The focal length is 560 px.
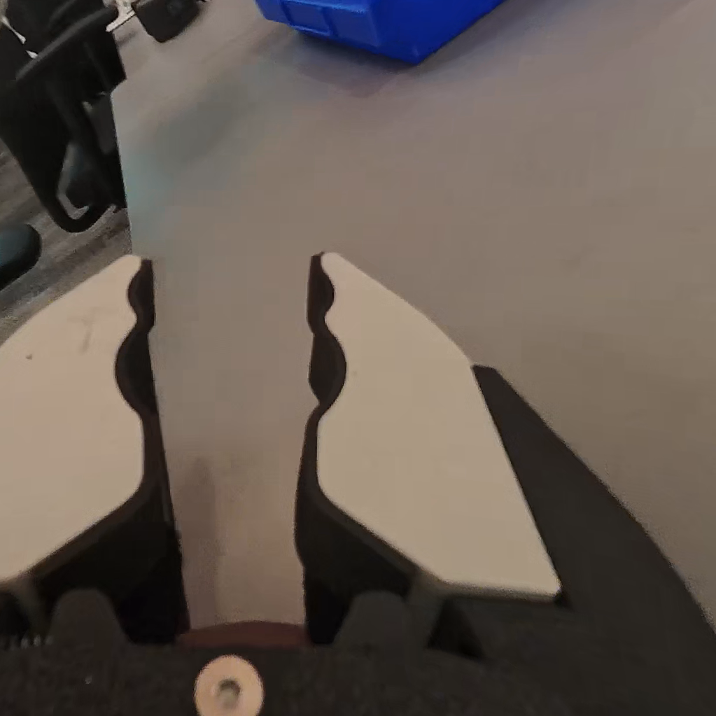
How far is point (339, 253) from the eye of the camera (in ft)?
0.882

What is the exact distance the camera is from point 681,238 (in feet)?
0.675

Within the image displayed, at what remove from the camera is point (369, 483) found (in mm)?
77

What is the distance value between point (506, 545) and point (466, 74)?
30.8 centimetres

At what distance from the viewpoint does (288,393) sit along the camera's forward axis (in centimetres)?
22.7

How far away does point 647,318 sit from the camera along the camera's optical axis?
192 mm

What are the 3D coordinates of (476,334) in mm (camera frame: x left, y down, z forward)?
(-39, -10, 212)

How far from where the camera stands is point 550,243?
0.224 m

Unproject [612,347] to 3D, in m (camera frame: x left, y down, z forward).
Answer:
(-0.073, -0.005, 0.190)

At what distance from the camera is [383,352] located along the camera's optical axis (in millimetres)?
99

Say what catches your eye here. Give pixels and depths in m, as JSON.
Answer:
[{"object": "smooth grey worktop", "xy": [582, 213], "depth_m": 0.227}]

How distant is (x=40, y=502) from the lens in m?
0.065
